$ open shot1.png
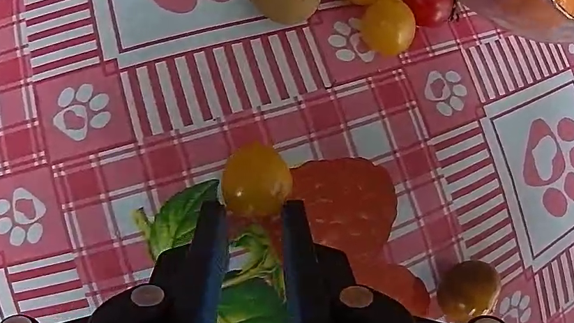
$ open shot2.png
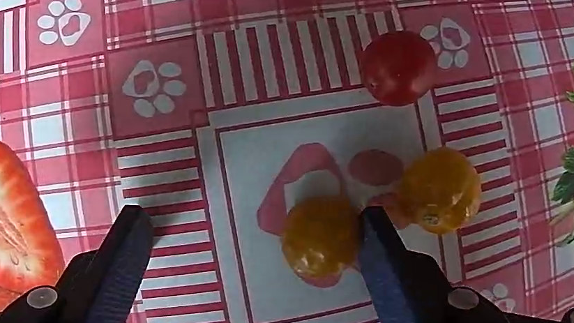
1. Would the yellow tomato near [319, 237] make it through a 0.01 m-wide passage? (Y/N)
N
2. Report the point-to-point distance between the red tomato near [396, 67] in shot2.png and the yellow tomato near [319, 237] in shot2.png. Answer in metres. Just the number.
0.052
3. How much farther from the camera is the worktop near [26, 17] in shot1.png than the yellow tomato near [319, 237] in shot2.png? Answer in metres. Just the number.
0.027
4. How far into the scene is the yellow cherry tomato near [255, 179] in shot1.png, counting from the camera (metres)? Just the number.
0.120
